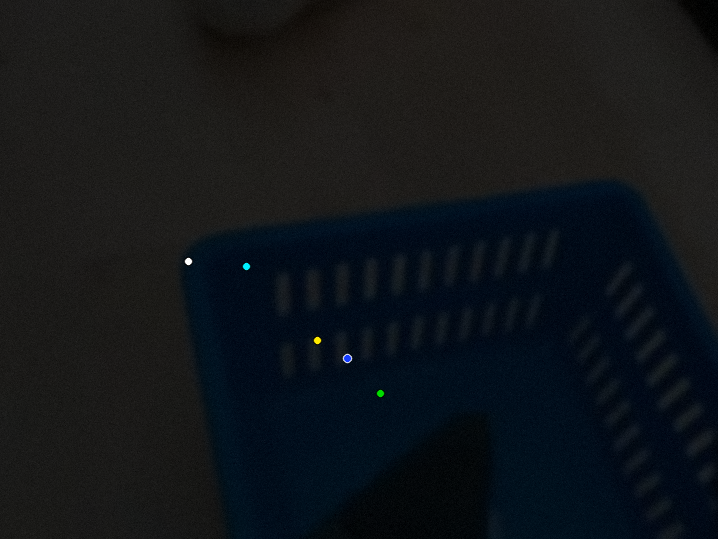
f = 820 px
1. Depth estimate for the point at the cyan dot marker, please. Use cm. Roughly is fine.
Approx. 19 cm.
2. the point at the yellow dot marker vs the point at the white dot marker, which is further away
The point at the yellow dot marker.
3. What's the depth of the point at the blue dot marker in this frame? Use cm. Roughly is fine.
Approx. 22 cm.
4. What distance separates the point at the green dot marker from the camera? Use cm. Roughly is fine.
Approx. 23 cm.
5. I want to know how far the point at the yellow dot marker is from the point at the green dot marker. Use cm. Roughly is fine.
Approx. 3 cm.
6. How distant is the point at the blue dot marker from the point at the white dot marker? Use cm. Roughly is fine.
Approx. 6 cm.
